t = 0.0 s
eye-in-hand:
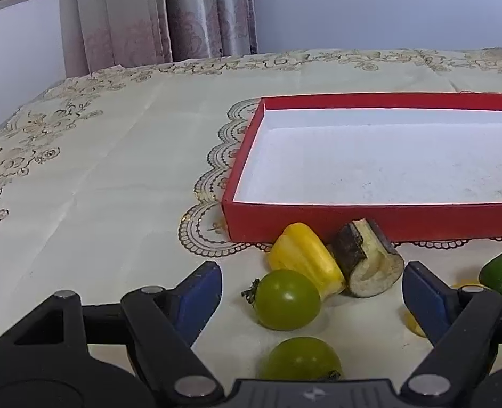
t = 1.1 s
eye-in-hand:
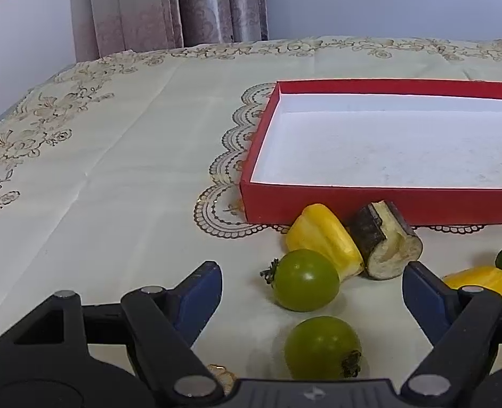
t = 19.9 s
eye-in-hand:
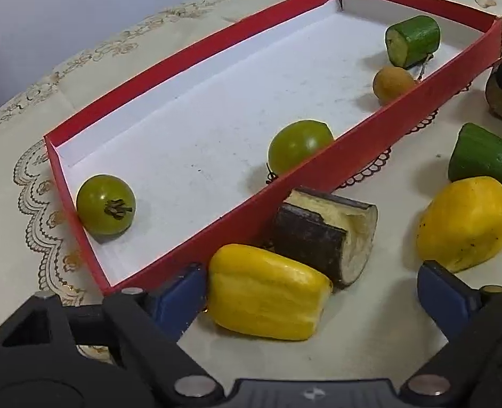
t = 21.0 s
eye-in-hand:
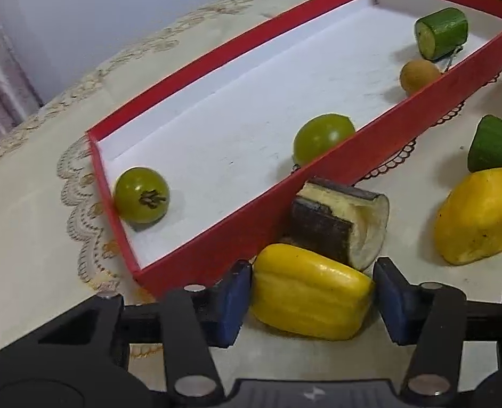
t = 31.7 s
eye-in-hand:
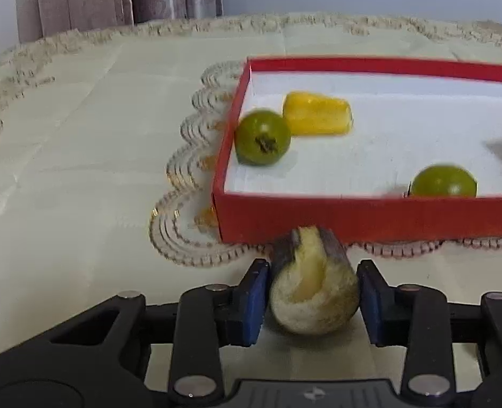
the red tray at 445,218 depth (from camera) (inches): 7
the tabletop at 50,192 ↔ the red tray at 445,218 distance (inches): 9
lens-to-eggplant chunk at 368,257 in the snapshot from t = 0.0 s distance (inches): 8
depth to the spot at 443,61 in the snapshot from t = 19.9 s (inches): 10
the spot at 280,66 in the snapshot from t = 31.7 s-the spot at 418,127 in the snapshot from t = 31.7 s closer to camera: spot at 418,127 in the snapshot from t = 31.7 s
